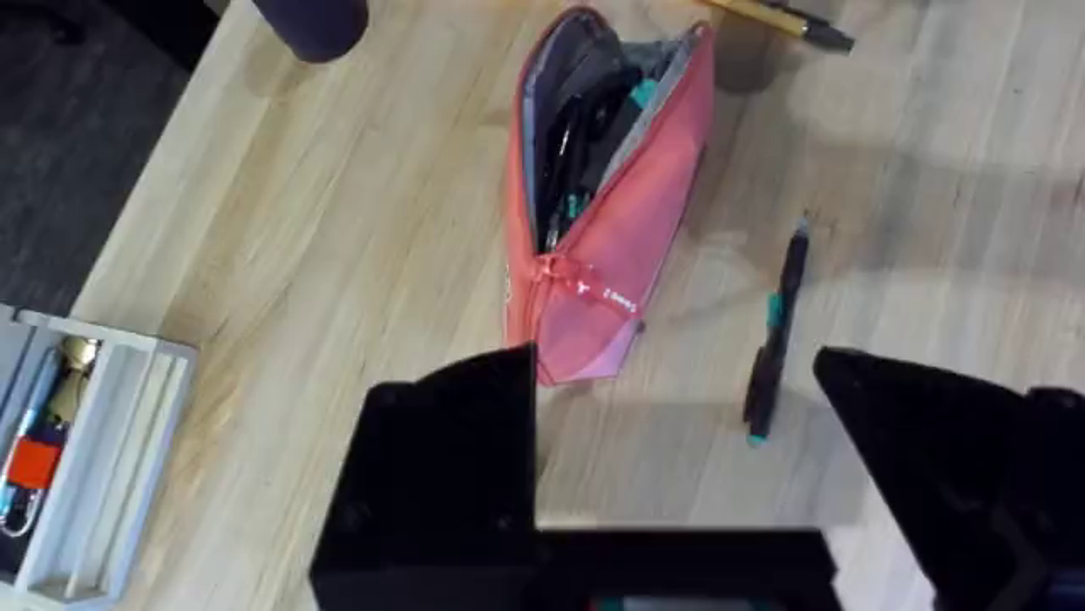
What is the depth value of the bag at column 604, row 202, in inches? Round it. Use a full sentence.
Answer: The range from the camera to the bag at column 604, row 202 is 13 inches.
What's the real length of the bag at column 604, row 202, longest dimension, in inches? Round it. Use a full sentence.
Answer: Based on the photo, the length of the bag at column 604, row 202 is estimated at 9 inches.
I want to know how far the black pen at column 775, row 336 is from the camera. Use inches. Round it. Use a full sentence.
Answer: In camera coordinates, the black pen at column 775, row 336 has a depth of 15 inches.
